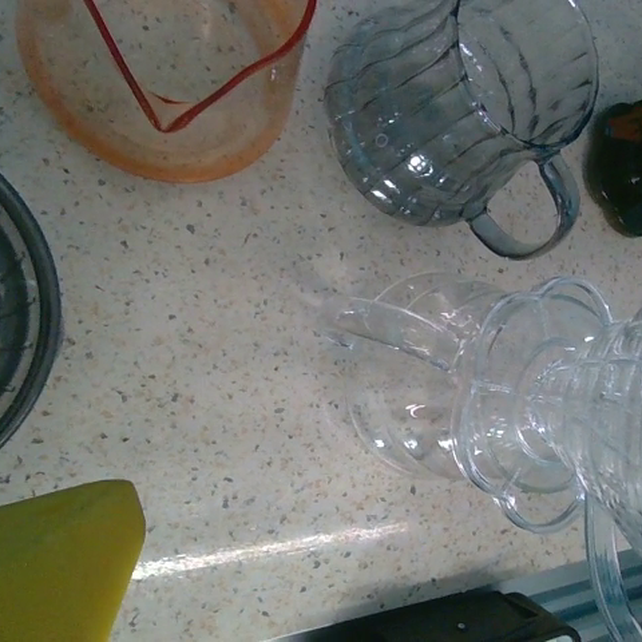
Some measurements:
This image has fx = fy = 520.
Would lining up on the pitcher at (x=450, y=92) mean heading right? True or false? true
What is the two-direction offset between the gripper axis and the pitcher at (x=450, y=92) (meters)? right 0.019 m / up 0.060 m
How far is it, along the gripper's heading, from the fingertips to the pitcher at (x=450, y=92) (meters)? 0.145 m
